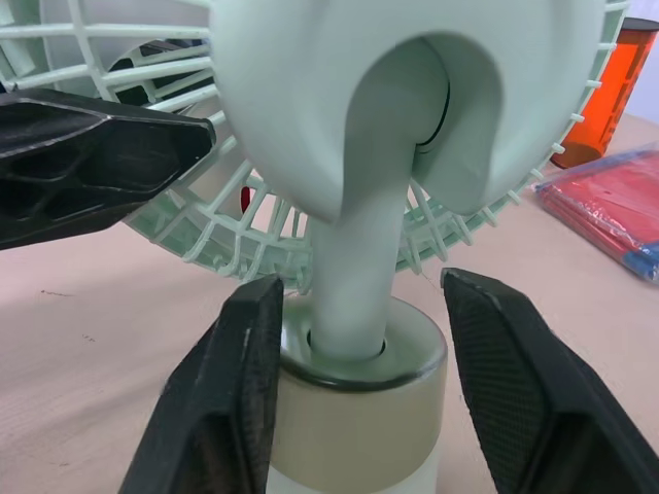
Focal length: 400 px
the point at (35, 204) depth estimate (cm): 7.9
greater camera distance (the point at (628, 191), the point at (32, 65)): point at (628, 191)
distance camera to the point at (415, 30) (cm): 5.4
farther object (the point at (379, 308) | the point at (616, 282)): point at (616, 282)
the point at (379, 308) / the point at (72, 71) distance (cm): 8.5
the point at (72, 71) z distance from camera (cm): 8.0
range the point at (32, 65) to the point at (616, 282) (cm): 32.9
